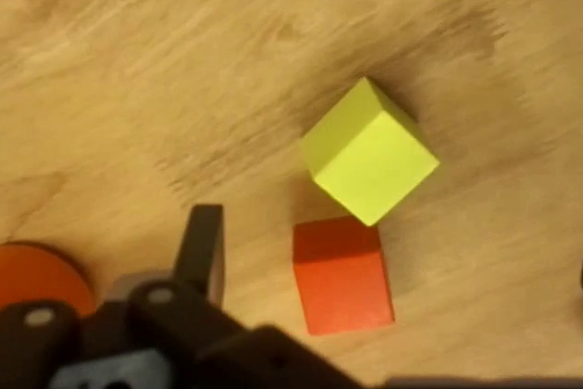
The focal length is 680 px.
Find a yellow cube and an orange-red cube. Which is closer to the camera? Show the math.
Yellow cube: at (375, 166), depth ≈ 22.2 cm
Orange-red cube: at (344, 287), depth ≈ 24.5 cm
Depths: 22.2 < 24.5
Answer: yellow cube
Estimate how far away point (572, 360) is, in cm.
28.6
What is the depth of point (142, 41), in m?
0.242
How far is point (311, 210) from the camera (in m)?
0.265
